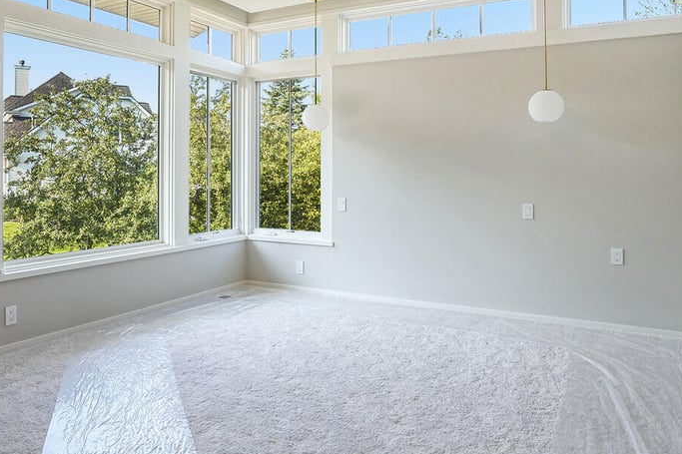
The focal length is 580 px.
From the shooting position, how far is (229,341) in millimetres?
3888

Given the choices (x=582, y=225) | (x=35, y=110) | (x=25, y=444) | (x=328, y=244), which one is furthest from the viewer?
(x=328, y=244)

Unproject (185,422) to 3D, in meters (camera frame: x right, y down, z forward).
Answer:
(-0.71, 0.87, 2.68)

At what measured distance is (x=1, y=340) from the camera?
11.5 feet

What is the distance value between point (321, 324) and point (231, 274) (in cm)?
152

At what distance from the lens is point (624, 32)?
411cm

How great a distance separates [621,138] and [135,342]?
361 centimetres

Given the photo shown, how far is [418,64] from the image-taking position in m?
4.79

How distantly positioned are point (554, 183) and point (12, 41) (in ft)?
12.7

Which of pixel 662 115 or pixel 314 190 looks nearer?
pixel 662 115

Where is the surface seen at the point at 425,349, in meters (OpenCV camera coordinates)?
(0.52, 0.76, 3.83)

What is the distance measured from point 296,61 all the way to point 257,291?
85.6 inches

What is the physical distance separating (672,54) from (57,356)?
14.5 ft

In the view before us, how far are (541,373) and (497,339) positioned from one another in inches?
24.8

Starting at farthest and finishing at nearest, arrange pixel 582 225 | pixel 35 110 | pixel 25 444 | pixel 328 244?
pixel 328 244 > pixel 582 225 > pixel 35 110 > pixel 25 444

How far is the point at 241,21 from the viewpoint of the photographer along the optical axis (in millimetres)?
5434

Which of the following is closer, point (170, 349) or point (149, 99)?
point (170, 349)

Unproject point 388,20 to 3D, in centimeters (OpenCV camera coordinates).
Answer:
(41, -182, 499)

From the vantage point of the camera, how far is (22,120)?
357 cm

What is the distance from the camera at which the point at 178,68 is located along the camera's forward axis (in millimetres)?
4699

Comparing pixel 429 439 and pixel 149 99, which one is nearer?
pixel 429 439

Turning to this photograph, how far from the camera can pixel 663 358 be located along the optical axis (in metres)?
3.71

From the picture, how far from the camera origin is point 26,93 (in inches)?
141
